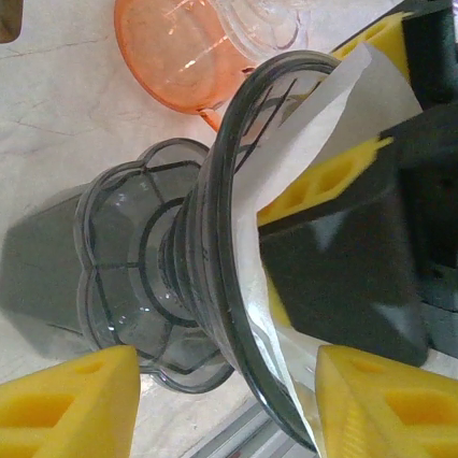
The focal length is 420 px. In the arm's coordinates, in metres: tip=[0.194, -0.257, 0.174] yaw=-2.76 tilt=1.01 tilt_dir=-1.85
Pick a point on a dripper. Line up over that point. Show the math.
Dripper: pixel (133, 260)
Spot straight below the gripper: (227, 367)
Offset right in the picture: about 0.010 m (as if seen from straight overhead; perspective puts the point's pixel left of the landing spot)
Offset up in the picture: about 0.031 m
Picture right, in the arm's axes = (cos(yaw), sin(yaw)) = (cos(-2.76), sin(-2.76)) = (-0.928, -0.372)
Picture up, in the arm's axes = (-sin(yaw), cos(yaw)) = (0.372, -0.928)
Move = offset right * picture right + offset up * picture up = 0.010 * (-0.928, -0.372) + 0.031 * (0.372, -0.928) = (0.002, -0.032) m
Target = tip + move = (0.194, -0.257) + (0.002, -0.032) = (0.196, -0.289) m
Length of the move = sqrt(0.002^2 + (-0.032)^2) = 0.032 m
Lined up to begin with (within 0.02 m)? 0.032 >= 0.02, so no
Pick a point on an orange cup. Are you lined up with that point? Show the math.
Orange cup: pixel (171, 40)
Spot straight below the gripper: (227, 367)
Offset right in the picture: about 0.064 m (as if seen from straight overhead; perspective puts the point's pixel left of the landing spot)
Offset up in the picture: about 0.181 m
Picture right, in the arm's axes = (cos(yaw), sin(yaw)) = (cos(-2.76), sin(-2.76)) = (-0.928, -0.372)
Picture up, in the arm's axes = (-sin(yaw), cos(yaw)) = (0.372, -0.928)
Move = offset right * picture right + offset up * picture up = 0.064 * (-0.928, -0.372) + 0.181 * (0.372, -0.928) = (0.008, -0.192) m
Target = tip + move = (0.194, -0.257) + (0.008, -0.192) = (0.202, -0.449) m
Length of the move = sqrt(0.008^2 + (-0.192)^2) = 0.192 m
Lined up (within 0.02 m)? 0.192 >= 0.02, so no
